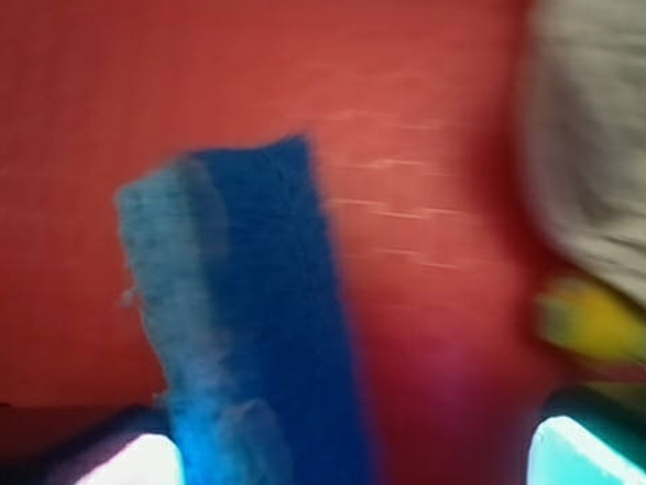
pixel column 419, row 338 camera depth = 86 mm
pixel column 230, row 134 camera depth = 91 mm
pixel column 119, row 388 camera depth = 90 mm
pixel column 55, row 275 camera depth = 92 mm
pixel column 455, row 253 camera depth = 87 mm
